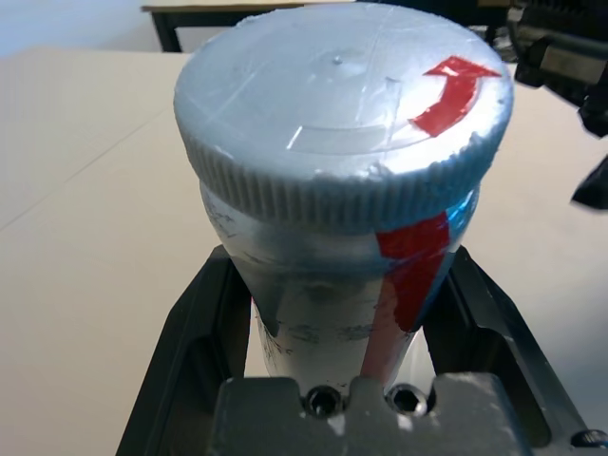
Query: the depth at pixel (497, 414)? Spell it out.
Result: Six centimetres
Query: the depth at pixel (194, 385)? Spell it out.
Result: Eight centimetres
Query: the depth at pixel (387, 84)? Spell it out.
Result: Six centimetres
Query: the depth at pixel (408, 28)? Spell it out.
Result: Seven centimetres
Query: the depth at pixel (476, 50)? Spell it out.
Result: Six centimetres
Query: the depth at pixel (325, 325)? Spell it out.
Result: Eight centimetres
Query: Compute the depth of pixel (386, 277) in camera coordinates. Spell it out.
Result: Seven centimetres
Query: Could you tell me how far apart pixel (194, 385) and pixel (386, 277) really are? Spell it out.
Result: Five centimetres
